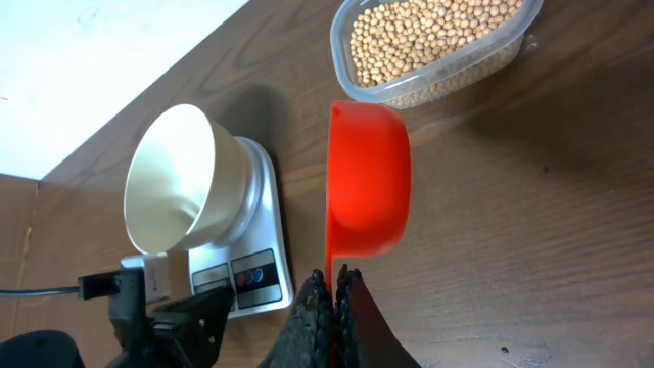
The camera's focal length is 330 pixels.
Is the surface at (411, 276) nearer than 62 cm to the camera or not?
Yes

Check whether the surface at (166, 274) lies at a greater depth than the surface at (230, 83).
No

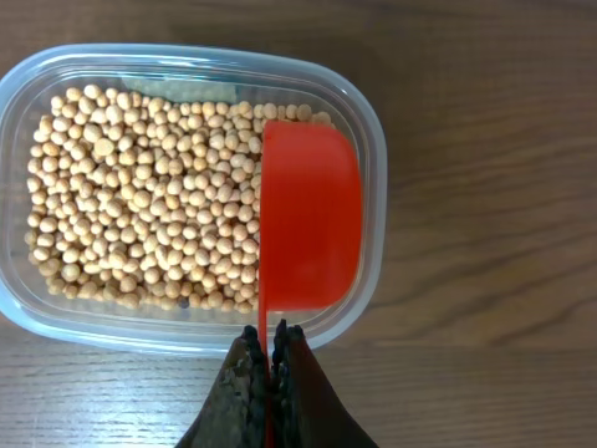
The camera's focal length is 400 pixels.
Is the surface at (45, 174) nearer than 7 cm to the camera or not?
No

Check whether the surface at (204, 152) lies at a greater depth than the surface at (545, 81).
No

